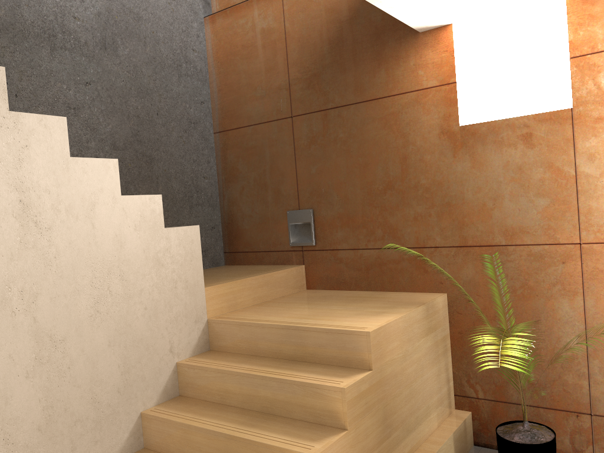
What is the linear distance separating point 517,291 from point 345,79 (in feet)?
5.66

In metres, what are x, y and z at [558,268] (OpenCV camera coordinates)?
(1.39, 0.23, 2.83)

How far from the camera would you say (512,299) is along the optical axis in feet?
9.79

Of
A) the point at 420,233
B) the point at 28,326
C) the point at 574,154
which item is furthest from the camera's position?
the point at 420,233

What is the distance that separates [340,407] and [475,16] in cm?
226

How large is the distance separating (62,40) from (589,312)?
11.2 feet

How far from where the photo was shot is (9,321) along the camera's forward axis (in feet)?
6.94

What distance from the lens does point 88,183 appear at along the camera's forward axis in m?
2.43

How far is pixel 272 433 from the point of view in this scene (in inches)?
87.8

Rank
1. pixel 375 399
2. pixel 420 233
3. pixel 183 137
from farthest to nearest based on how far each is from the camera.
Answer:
pixel 183 137 → pixel 420 233 → pixel 375 399

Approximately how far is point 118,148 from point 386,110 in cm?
179

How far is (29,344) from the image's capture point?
2.17 m

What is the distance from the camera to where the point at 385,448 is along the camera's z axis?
2458mm

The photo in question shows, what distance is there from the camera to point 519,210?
2928mm

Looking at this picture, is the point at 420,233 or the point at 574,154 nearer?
the point at 574,154

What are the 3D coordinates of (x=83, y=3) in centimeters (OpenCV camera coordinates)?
(-140, -143, 334)

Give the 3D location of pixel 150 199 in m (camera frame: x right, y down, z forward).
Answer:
(-0.79, -0.14, 2.72)

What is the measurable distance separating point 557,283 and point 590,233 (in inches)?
12.6

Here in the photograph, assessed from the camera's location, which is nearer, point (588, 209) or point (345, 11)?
point (588, 209)

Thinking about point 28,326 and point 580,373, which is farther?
point 580,373

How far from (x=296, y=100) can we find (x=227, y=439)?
2366 millimetres

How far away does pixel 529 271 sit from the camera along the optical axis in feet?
9.57

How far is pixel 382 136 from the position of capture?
11.1ft
